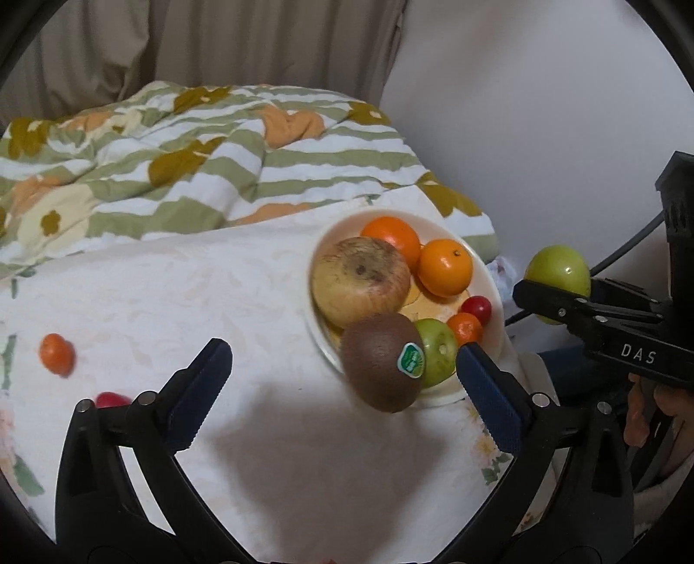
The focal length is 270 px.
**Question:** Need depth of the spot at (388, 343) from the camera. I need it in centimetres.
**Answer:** Looks like 14.3 centimetres.

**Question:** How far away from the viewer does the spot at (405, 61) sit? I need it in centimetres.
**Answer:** 90.2 centimetres from the camera.

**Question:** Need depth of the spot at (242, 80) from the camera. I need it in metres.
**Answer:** That's 0.968 metres.

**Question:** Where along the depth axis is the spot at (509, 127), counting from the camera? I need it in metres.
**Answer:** Roughly 0.594 metres.

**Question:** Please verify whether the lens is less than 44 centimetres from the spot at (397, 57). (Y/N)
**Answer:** N

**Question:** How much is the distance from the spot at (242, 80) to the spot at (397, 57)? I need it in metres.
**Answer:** 0.728 metres or so.

